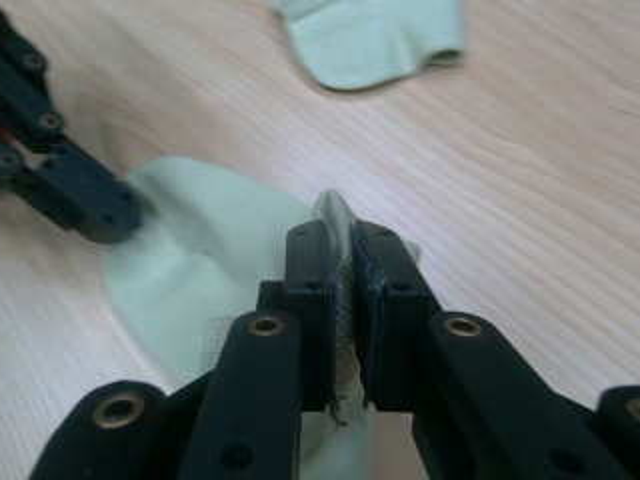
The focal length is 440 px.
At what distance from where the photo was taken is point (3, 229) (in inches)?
6.96

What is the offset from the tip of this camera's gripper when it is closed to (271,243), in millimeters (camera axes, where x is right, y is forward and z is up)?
(-18, 28, 5)

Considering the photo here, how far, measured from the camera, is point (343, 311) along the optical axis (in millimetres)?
91

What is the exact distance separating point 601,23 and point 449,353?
0.248 metres

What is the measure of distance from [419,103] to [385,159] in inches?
1.49

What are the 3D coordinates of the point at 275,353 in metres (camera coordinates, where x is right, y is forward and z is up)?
(-0.007, 0.063, -0.016)

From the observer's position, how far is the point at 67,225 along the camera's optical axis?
155 mm

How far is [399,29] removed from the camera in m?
0.229

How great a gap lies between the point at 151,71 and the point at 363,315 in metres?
0.196

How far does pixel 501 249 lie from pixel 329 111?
9.8 cm

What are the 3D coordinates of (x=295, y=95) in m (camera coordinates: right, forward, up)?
(-0.012, 0.212, 0.071)

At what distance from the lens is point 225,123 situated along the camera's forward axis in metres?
0.204

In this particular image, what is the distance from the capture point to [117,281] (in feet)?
0.536

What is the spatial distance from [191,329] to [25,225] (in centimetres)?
9.4

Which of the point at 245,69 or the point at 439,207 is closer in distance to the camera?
the point at 439,207

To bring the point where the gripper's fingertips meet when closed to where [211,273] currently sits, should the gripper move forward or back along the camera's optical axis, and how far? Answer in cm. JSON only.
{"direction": "forward", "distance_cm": 3.6}

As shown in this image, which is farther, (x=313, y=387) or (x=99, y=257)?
(x=99, y=257)

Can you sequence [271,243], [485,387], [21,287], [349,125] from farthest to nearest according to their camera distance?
[349,125] → [21,287] → [271,243] → [485,387]

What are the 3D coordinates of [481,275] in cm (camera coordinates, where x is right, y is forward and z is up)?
(6.0, 16.7, -1.3)

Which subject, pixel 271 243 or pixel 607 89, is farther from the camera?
pixel 607 89

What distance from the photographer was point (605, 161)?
191 millimetres

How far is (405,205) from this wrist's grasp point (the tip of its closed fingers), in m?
0.079

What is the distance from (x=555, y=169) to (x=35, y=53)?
20.8cm

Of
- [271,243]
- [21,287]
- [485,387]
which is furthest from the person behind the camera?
[21,287]

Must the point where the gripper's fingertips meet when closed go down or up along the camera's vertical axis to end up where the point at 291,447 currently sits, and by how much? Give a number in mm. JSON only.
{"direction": "down", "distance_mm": 17}

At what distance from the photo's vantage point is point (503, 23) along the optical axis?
0.235 meters

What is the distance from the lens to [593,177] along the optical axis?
18.7 centimetres
